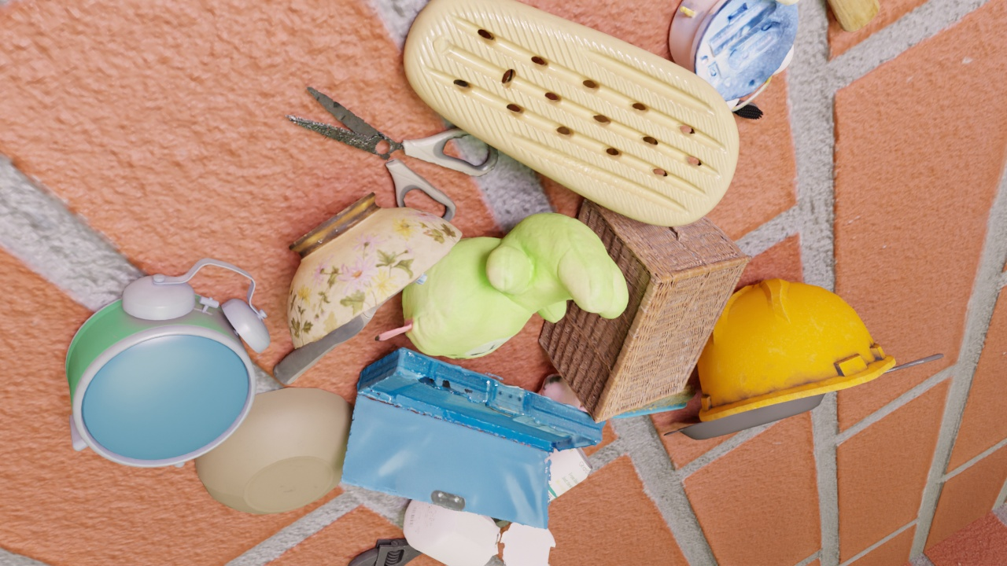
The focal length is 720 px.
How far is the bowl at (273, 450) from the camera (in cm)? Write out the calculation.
Endpoints: (195, 460), (343, 460)
True size ~ 13.9 cm
Apparent size = 343 - 195 = 148 px
Depth = focal length * true size / apparent size = 720 * 13.9 / 148 = 67.6 cm
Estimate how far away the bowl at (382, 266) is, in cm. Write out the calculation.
Endpoints: (292, 342), (461, 232)
True size ~ 14.5 cm
Apparent size = sqrt((461 - 292)**2 + (342 - 232)**2) = 202 px
Depth = focal length * true size / apparent size = 720 * 14.5 / 202 = 51.7 cm
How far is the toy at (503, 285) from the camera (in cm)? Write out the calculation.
Endpoints: (377, 339), (621, 269)
True size ~ 20.4 cm
Apparent size = sqrt((621 - 377)**2 + (339 - 269)**2) = 254 px
Depth = focal length * true size / apparent size = 720 * 20.4 / 254 = 57.8 cm
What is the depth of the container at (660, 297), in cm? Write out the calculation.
Endpoints: (666, 226), (605, 419)
True size ~ 19.0 cm
Apparent size = sqrt((666 - 605)**2 + (419 - 226)**2) = 202 px
Depth = focal length * true size / apparent size = 720 * 19.0 / 202 = 67.7 cm
